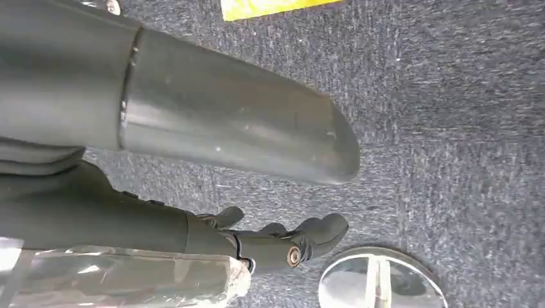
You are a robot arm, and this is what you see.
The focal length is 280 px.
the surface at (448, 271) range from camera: 0.637 m
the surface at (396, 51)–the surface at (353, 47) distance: 0.085 m
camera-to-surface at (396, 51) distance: 0.548 m
